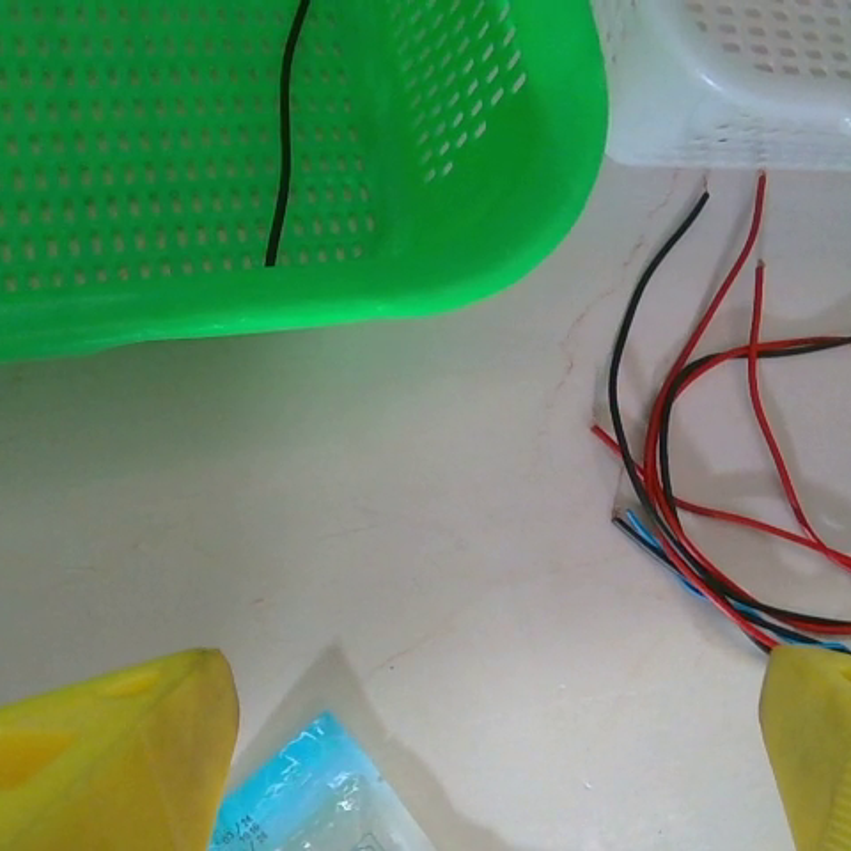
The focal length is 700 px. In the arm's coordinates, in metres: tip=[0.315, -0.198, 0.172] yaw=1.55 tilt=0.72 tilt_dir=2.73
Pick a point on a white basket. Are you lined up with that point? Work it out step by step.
White basket: pixel (782, 84)
Going straight down, the gripper lands at: (356, 616)
Offset right in the image ≈ 0.100 m
Offset up in the image ≈ 0.146 m
Image right, in the arm's axes = (cos(yaw), sin(yaw)) = (cos(1.55), sin(1.55)) = (0.021, 1.000)
Image up, in the arm's axes = (-sin(yaw), cos(yaw)) = (-1.000, 0.021)
Move = offset right × image right + offset up × image up = 0.100 × (0.021, 1.000) + 0.146 × (-1.000, 0.021) = (-0.144, 0.103) m
Goal = tip + move = (0.315, -0.198) + (-0.144, 0.103) = (0.171, -0.095) m
Length of the move = √((-0.144)² + 0.103²) = 0.177 m
Lined up (within 0.02 m)? 0.177 ≥ 0.02, so no
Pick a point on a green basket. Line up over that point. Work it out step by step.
Green basket: pixel (101, 149)
Going straight down, the gripper lands at: (356, 616)
Offset right in the image ≈ -0.092 m
Offset up in the image ≈ 0.157 m
Image right, in the arm's axes = (cos(yaw), sin(yaw)) = (cos(1.55), sin(1.55)) = (0.021, 1.000)
Image up, in the arm's axes = (-sin(yaw), cos(yaw)) = (-1.000, 0.021)
Move = offset right × image right + offset up × image up = -0.092 × (0.021, 1.000) + 0.157 × (-1.000, 0.021) = (-0.159, -0.089) m
Goal = tip + move = (0.315, -0.198) + (-0.159, -0.089) = (0.156, -0.287) m
Length of the move = √((-0.159)² + (-0.089)²) = 0.182 m
Already lined up (within 0.02 m)? 0.182 ≥ 0.02, so no
